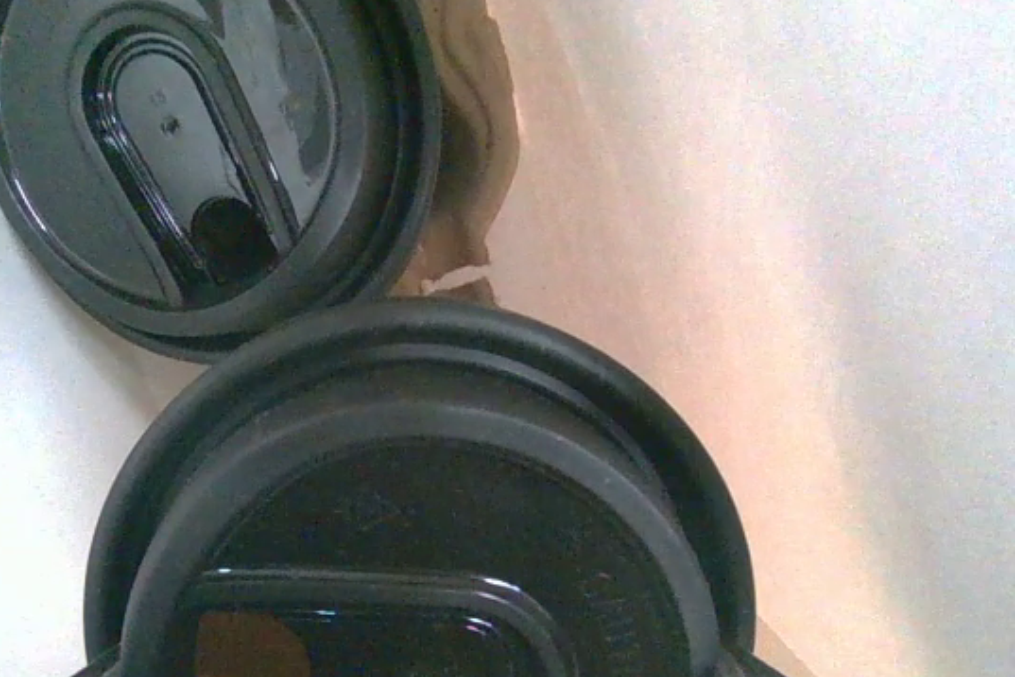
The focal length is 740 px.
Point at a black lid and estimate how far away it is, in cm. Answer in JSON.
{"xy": [496, 545], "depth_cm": 8.5}
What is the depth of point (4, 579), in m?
0.192
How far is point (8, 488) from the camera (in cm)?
19.4
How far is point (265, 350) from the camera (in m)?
0.091
